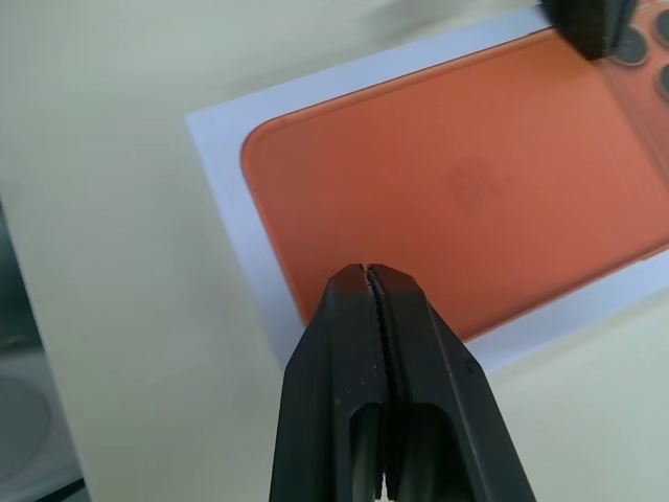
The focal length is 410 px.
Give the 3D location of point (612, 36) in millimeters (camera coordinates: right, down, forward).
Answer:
(95, -72, 137)

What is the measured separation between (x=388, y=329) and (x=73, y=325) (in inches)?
4.08

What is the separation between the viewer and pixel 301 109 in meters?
0.117

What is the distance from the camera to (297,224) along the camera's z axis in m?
0.106

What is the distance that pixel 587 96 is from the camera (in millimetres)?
132

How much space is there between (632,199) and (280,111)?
0.107 meters

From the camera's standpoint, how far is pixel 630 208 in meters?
0.119

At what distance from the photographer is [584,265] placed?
0.369 feet

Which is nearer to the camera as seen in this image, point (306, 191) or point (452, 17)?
point (306, 191)

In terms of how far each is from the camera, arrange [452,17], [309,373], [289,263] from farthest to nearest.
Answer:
[452,17] > [289,263] > [309,373]

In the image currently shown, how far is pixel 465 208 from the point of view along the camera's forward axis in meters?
0.112

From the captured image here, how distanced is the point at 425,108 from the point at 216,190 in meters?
0.064

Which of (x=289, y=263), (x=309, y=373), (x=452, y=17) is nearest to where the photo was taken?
(x=309, y=373)

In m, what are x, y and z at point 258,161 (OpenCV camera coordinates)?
(-0.019, -0.024, 0.112)

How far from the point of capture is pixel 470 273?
0.352ft

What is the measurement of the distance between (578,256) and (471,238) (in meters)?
0.031

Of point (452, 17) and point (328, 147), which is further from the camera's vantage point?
point (452, 17)

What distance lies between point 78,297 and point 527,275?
131 millimetres

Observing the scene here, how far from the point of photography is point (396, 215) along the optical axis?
109mm

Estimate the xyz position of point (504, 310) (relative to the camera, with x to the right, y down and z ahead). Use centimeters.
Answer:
(4.5, 1.5, 10.6)

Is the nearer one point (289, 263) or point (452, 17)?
point (289, 263)

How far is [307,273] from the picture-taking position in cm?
10.3
